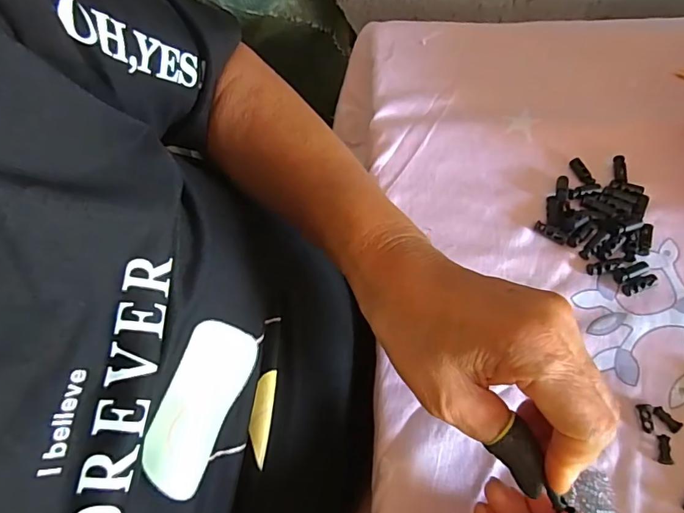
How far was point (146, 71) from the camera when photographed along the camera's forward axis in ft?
0.845

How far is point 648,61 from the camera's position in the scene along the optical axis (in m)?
0.420

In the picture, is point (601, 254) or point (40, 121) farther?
point (601, 254)

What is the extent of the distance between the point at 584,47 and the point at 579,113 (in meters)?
0.085

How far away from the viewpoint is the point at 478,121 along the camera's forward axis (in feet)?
1.288

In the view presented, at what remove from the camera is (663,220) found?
34.5 cm

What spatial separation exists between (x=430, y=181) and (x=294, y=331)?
0.552 feet

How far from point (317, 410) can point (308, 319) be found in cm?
5.4

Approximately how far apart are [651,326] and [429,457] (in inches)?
7.05

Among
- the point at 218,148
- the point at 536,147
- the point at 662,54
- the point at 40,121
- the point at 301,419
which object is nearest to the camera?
the point at 40,121

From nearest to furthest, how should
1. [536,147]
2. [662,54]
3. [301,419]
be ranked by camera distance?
[301,419] < [536,147] < [662,54]

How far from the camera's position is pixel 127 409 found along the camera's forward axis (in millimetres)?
193

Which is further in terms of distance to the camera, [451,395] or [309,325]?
[309,325]

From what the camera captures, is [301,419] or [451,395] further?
[301,419]

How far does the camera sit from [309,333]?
288 millimetres

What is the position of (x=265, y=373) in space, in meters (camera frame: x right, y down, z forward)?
(-0.042, 0.065, 0.268)

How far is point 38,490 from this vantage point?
0.575ft

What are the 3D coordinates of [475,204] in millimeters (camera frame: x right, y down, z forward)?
(104, -40, 360)

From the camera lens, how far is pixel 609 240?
0.332 meters

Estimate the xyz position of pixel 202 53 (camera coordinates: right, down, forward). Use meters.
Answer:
(-0.082, -0.121, 0.292)

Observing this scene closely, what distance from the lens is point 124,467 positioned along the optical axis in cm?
19.0

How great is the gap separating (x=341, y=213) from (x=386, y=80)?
0.216 meters

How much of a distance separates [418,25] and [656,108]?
0.228 metres
